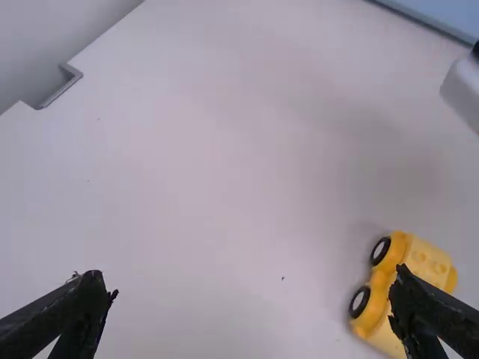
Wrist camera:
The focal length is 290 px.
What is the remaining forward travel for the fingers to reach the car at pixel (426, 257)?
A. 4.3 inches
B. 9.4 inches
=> A.
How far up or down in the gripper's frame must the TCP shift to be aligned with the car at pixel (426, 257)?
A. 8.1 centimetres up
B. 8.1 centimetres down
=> B.
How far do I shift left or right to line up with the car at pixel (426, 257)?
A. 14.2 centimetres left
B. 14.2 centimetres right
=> B.
